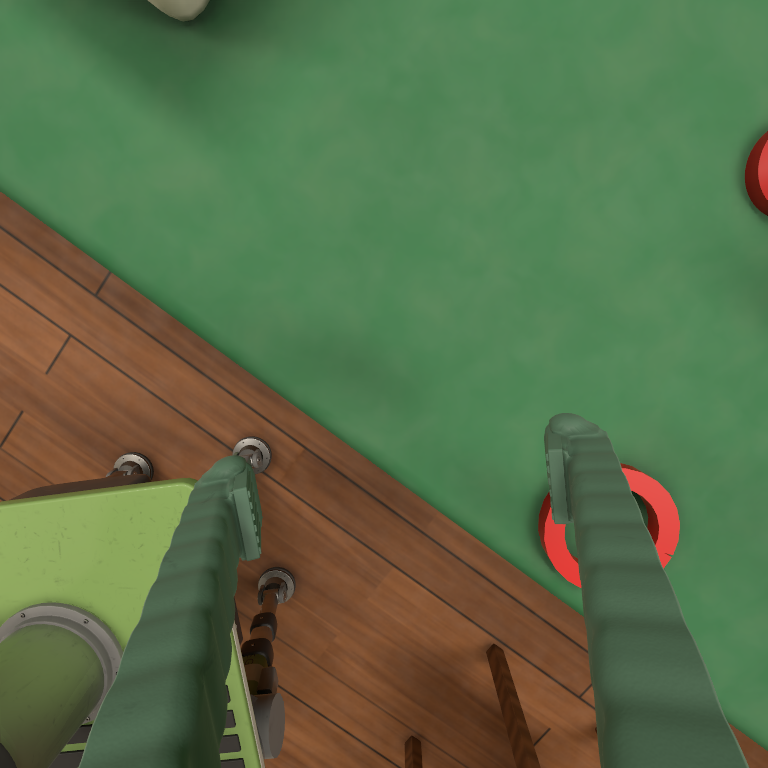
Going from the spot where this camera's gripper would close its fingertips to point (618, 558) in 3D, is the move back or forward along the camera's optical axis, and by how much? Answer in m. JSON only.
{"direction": "back", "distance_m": 0.120}

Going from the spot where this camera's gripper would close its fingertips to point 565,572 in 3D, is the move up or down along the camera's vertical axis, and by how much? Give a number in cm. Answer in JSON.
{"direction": "down", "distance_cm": 10.7}

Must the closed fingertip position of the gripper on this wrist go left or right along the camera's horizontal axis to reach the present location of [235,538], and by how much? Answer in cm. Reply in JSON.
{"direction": "left", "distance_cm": 6.8}

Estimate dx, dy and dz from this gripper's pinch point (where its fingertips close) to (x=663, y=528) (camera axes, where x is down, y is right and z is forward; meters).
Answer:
(0.069, 0.212, 0.131)

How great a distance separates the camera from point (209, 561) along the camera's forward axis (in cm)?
13.8

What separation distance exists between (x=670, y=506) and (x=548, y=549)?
0.327 ft

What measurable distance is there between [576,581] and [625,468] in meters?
0.100

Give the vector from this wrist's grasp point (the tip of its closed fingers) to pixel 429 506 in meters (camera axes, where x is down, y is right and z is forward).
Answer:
(0.269, 0.109, 0.939)

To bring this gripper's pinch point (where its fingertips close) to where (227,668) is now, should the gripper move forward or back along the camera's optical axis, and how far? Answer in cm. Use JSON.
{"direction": "back", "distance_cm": 10.6}

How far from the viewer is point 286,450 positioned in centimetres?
115.6

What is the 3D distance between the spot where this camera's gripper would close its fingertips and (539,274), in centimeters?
20.7

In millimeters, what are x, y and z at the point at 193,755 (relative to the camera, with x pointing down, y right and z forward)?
(65, -34, 80)

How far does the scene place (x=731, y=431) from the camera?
1.191 feet

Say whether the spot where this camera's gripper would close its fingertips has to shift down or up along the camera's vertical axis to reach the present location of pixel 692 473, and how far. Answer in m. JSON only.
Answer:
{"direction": "down", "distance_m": 0.028}

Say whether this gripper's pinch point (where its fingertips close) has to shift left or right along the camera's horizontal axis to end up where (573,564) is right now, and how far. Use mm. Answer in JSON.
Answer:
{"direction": "right", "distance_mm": 144}

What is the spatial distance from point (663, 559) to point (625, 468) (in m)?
0.083

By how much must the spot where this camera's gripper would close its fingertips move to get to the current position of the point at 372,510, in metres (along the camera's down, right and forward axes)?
(0.281, -0.037, 0.945)

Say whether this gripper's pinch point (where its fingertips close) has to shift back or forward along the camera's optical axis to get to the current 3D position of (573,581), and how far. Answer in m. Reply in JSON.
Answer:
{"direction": "forward", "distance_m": 0.139}

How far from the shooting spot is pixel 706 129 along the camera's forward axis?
330 millimetres

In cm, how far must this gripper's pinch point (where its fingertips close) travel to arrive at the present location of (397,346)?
15.0
